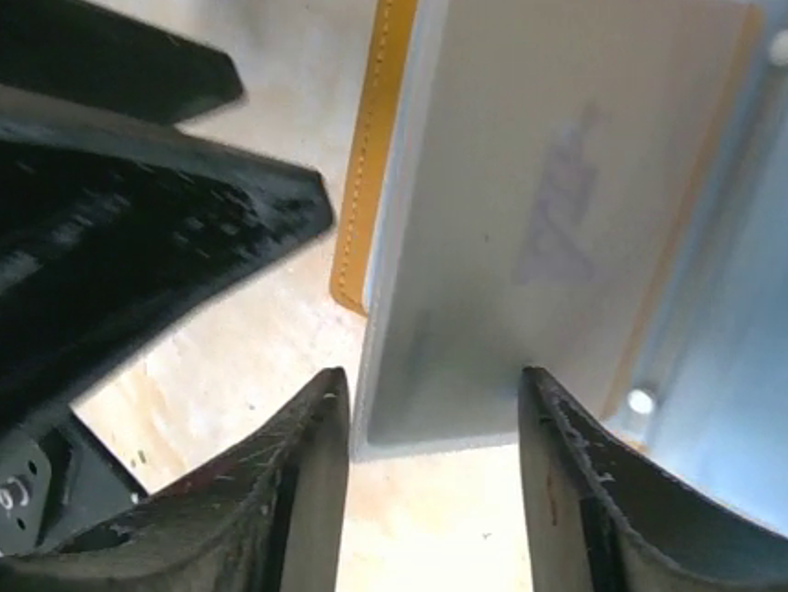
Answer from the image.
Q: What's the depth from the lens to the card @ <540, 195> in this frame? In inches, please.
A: Approximately 5.0 inches
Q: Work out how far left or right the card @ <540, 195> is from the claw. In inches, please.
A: Right by 0.7 inches
